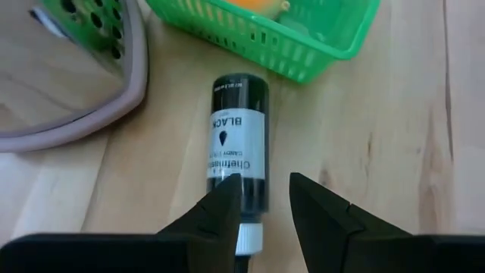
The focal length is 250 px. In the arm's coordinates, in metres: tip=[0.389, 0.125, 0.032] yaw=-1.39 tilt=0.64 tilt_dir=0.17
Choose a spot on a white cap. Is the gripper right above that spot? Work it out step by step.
White cap: at (246, 242)
Spot straight below the gripper: (264, 185)
Offset right in the picture ≈ -0.009 m
Offset up in the picture ≈ -0.027 m
Picture right, in the arm's axes = (cos(yaw), sin(yaw)) = (cos(-1.39), sin(-1.39)) = (0.180, -0.984)
Picture up, in the arm's axes = (-sin(yaw), cos(yaw)) = (0.984, 0.180)
Move = offset right · picture right + offset up · picture up = -0.009 · (0.180, -0.984) + (-0.027) · (0.984, 0.180) = (-0.028, 0.004) m
Goal = tip + move = (0.389, 0.125) + (-0.028, 0.004) = (0.361, 0.129) m
Length of the move = √((-0.028)² + 0.004²) = 0.028 m
Lined up (within 0.02 m)? 0.028 ≥ 0.02, so no
